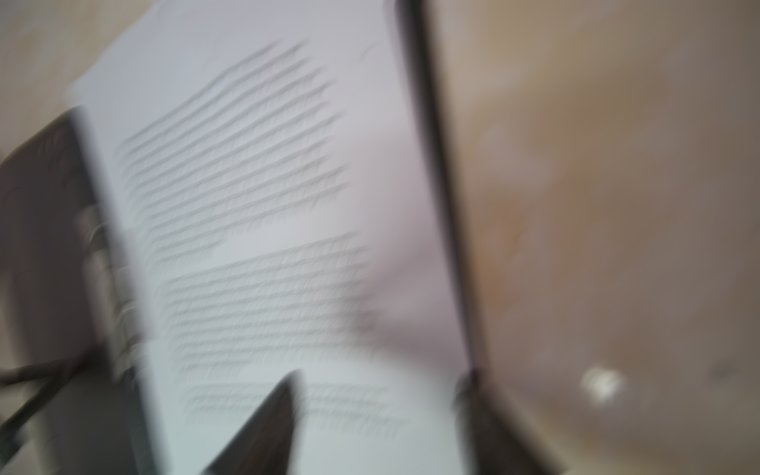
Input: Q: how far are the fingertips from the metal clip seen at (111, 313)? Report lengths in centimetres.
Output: 17.6
